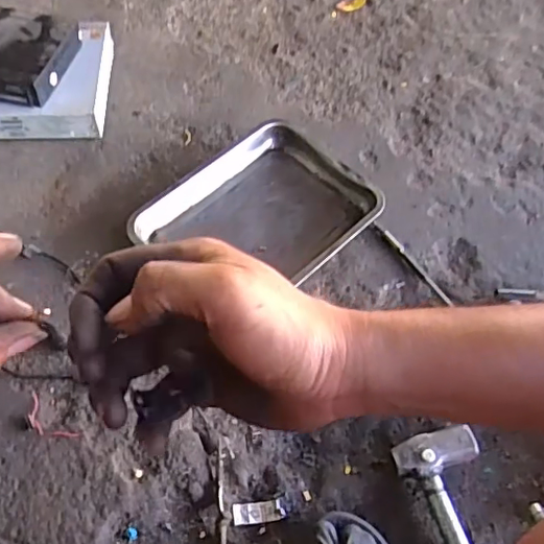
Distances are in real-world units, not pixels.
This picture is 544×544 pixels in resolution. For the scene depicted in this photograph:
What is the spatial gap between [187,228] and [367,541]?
0.528 m

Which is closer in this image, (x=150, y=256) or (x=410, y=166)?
(x=150, y=256)

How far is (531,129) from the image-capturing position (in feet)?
3.555

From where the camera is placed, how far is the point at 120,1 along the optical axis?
4.099 ft

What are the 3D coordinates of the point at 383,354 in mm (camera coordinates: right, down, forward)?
(52, 38, 274)

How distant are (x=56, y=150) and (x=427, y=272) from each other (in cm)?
66.3

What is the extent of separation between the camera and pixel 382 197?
37.42 inches

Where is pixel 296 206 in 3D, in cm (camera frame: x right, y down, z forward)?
(4.0, -11.0, 98.9)

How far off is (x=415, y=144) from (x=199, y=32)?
1.623 feet

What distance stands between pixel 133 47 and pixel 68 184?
14.04 inches

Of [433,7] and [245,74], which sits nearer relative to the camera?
[245,74]

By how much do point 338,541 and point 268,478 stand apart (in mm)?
125

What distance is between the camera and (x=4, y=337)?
10.18 inches

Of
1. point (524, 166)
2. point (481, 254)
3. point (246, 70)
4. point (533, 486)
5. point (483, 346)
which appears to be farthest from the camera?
point (246, 70)

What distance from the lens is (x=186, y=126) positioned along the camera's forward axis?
106.9 cm

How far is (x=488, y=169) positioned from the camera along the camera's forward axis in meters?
1.037

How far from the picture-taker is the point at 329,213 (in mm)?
977

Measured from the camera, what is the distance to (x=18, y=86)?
3.187ft

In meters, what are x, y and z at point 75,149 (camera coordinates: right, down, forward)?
(-0.343, -0.213, 1.030)

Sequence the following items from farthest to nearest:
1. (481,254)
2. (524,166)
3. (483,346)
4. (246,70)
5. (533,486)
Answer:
(246,70)
(524,166)
(481,254)
(533,486)
(483,346)

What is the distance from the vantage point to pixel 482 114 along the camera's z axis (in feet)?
3.627

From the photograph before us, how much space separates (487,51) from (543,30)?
145mm
